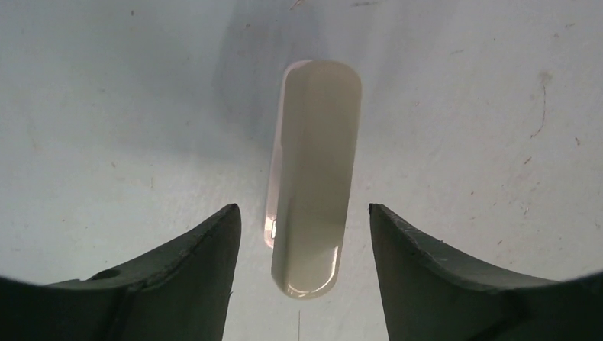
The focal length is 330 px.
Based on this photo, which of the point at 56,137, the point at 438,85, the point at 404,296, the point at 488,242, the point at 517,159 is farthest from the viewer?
the point at 488,242

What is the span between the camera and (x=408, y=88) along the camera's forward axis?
7.03 inches

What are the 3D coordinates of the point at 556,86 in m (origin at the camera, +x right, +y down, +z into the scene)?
(0.155, -0.051, 0.195)

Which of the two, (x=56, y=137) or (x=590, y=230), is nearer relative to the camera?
(x=56, y=137)

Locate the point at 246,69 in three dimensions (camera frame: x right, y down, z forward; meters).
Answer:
(-0.027, -0.049, 0.161)

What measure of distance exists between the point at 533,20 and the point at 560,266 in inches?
7.63

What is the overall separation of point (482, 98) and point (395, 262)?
0.14 metres

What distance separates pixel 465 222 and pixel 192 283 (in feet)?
0.64

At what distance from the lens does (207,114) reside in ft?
0.54

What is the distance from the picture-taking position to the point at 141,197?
174mm

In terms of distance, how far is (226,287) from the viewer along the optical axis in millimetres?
121

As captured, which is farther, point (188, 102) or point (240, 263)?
point (240, 263)

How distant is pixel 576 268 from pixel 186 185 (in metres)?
0.31

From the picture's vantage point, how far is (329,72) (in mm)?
127

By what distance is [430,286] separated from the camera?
0.239 ft

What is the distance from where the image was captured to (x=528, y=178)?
0.22 metres

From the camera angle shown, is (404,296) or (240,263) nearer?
(404,296)

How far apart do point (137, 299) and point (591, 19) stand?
0.841 ft

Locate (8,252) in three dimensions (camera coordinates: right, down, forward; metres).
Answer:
(-0.152, 0.042, 0.171)

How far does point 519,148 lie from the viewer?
206 mm

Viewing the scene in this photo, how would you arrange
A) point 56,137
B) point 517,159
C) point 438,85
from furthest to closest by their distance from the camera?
point 517,159 > point 438,85 > point 56,137

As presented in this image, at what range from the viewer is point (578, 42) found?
187mm

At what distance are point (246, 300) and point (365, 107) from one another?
0.462 feet
